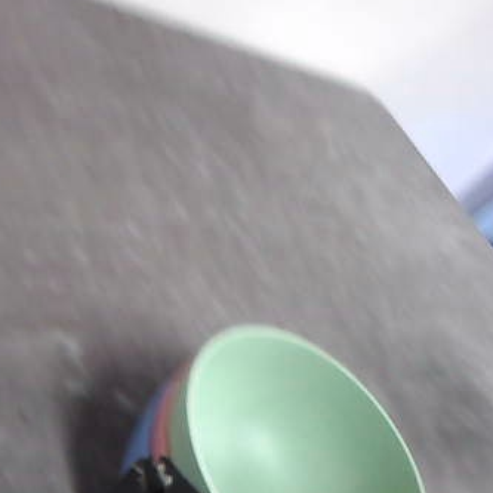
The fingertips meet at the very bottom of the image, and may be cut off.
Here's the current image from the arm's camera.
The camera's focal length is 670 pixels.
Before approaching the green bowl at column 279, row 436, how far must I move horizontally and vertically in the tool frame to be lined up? 7.7 cm to the right, 12.5 cm down
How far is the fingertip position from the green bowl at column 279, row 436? 29.1 cm
